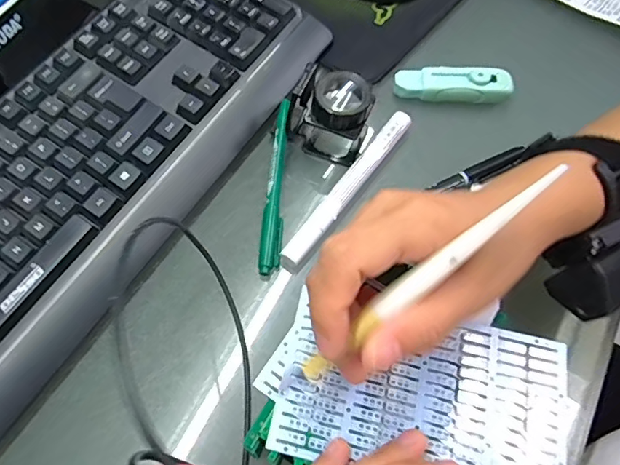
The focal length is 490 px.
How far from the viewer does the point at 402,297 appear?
206mm

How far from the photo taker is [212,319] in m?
0.306

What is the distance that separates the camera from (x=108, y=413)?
0.281 m

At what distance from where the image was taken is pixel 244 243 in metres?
0.333

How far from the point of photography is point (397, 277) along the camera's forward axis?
0.210 meters

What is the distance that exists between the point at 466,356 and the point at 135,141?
9.81 inches

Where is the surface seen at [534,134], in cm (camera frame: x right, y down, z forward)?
(19.3, -8.5, 44.1)

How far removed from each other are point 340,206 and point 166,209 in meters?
0.120

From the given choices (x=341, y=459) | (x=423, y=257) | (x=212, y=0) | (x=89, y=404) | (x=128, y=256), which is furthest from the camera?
(x=212, y=0)

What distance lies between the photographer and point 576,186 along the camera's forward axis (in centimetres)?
25.7

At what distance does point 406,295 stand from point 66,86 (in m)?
0.284

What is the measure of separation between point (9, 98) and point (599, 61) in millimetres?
465

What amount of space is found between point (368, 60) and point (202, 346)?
26.7cm

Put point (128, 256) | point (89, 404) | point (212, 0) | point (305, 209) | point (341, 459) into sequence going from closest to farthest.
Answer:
point (341, 459) < point (89, 404) < point (128, 256) < point (305, 209) < point (212, 0)

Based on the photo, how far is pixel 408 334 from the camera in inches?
7.92

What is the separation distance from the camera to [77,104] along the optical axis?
1.093ft

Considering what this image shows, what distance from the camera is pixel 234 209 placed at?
34.7cm

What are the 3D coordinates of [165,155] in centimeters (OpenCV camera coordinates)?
(-10.2, -5.4, 33.3)

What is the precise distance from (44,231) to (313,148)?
0.194 meters

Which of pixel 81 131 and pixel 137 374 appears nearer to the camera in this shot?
pixel 137 374

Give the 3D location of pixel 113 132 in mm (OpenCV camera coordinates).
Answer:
(-138, -70, 330)

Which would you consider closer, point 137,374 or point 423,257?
point 423,257

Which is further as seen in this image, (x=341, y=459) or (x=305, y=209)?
(x=305, y=209)
